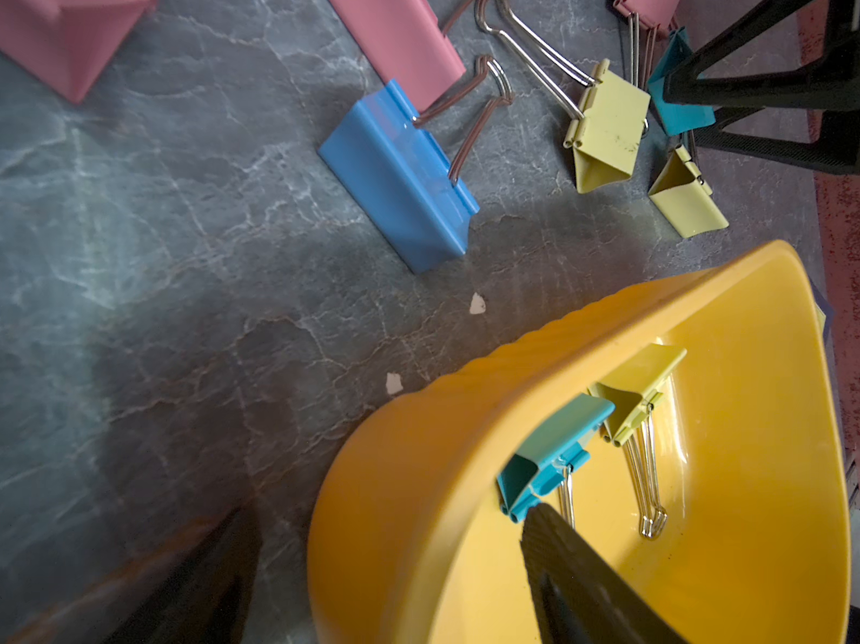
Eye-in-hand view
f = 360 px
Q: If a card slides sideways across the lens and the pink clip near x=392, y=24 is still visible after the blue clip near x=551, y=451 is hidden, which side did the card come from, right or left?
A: Right
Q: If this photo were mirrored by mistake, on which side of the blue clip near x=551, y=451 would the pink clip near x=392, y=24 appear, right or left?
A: Right
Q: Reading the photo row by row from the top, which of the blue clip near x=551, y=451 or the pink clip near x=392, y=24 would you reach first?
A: The pink clip
